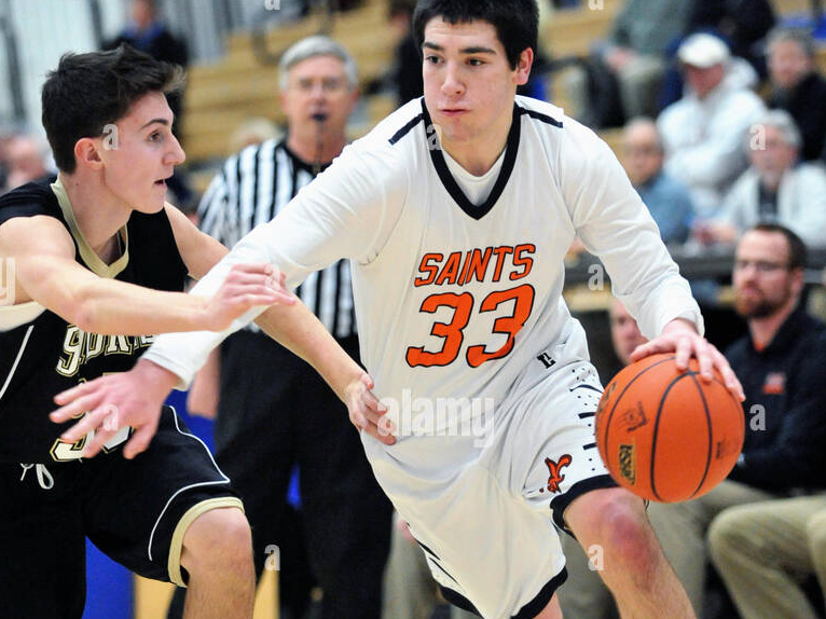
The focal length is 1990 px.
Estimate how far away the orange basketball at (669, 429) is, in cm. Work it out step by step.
Opposite edges: (668, 354), (668, 504)
Real size ≈ 30.0 cm
Size in pixels = 504 - 354 = 150 px
Depth = focal length · real size / size in pixels = 1990 · 30.0 / 150 = 398.0 cm
